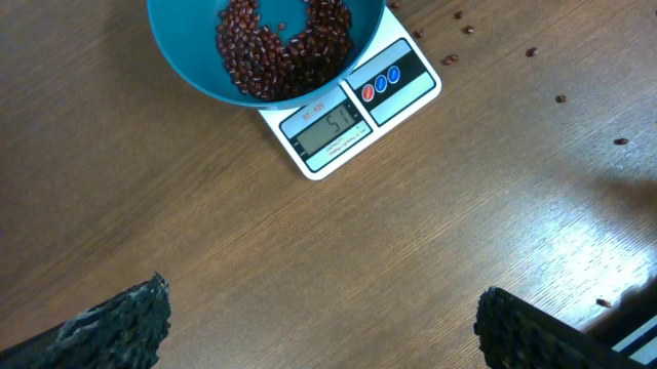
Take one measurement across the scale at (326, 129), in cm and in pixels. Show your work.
Real size ≈ 15.2 cm
Edge pixels: (284, 146), (417, 47)
Size in pixels = √((417 - 284)² + (146 - 47)²) = 166 px
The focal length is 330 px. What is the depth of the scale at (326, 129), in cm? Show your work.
Depth = focal length × real size / size in pixels = 330 × 15.2 / 166 = 30.2 cm
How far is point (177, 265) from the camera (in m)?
0.32
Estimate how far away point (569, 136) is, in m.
0.31
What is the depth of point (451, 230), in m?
0.31
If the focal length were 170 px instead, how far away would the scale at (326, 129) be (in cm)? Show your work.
Depth = focal length × real size / size in pixels = 170 × 15.2 / 166 = 15.6 cm
